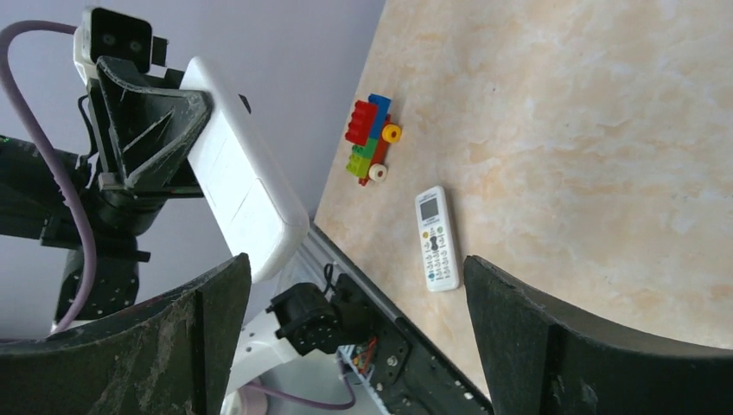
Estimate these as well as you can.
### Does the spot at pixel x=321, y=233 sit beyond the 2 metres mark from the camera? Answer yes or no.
no

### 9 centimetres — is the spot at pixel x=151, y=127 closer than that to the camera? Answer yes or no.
no

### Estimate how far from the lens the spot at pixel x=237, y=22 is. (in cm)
60.4 centimetres

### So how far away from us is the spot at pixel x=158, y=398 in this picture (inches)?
3.2 inches

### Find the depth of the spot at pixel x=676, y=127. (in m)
0.305 metres

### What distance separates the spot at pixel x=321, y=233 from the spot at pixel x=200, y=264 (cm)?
24.4 centimetres

